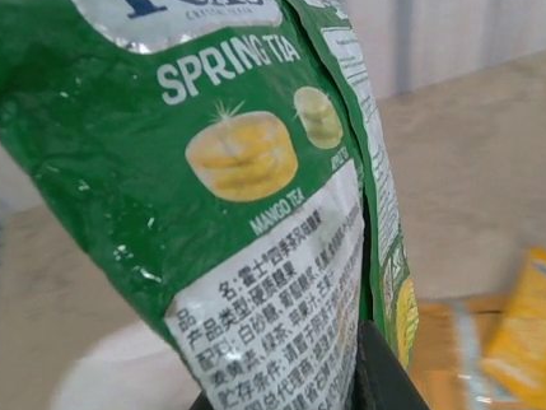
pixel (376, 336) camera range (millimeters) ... 88
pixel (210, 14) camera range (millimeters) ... 66
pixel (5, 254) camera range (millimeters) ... 688
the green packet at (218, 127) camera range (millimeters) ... 62
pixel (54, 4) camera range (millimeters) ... 53
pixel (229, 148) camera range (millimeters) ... 62
